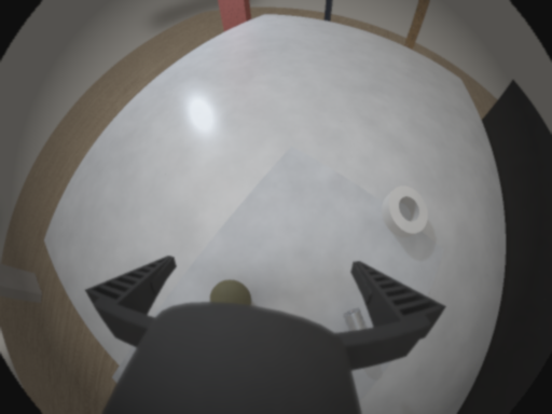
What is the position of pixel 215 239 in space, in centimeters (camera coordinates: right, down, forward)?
(-6.8, 3.7, 20.7)

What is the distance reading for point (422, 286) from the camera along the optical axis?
17.5 cm

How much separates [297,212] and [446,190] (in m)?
0.247

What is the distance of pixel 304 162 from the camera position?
0.240m

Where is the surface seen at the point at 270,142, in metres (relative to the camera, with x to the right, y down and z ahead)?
(-0.008, -0.088, 0.255)

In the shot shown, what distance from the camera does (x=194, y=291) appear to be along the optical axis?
0.609ft

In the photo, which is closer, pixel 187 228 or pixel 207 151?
pixel 187 228

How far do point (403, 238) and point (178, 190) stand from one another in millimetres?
293

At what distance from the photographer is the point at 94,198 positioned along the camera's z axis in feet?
0.778

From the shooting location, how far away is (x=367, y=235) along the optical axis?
20.2cm

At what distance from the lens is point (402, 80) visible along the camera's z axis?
1.087 ft

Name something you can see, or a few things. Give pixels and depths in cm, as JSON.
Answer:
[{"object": "ball", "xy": [231, 292], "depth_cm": 15.1}]

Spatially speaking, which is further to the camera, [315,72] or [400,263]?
[315,72]

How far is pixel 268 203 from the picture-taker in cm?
22.1

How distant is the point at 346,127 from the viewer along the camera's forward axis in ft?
0.864

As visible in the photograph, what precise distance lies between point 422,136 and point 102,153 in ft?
2.028

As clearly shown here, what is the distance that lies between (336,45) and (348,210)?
499 millimetres
